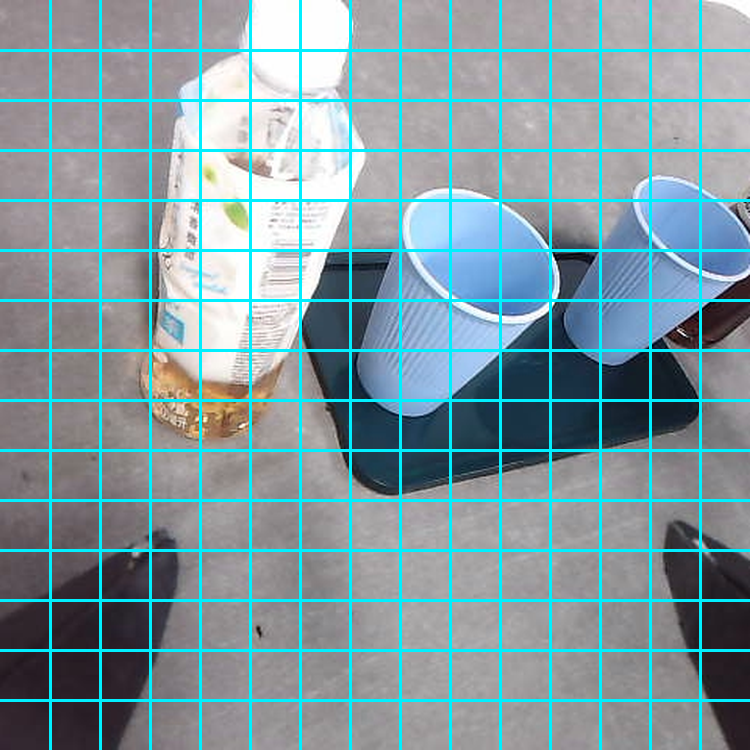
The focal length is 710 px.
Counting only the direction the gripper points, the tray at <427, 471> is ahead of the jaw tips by 241 mm.
